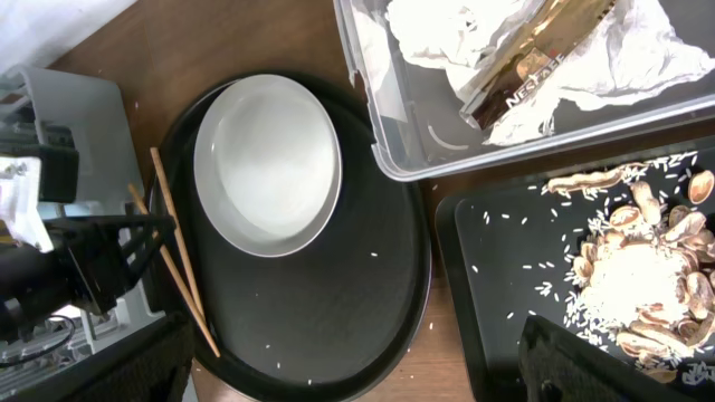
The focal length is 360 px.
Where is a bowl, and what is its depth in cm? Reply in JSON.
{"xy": [266, 151], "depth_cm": 39.2}
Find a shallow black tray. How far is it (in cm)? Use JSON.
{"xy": [326, 303], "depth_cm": 37.9}
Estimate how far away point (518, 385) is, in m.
0.307
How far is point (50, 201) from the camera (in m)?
0.267
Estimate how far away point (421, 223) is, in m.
0.327
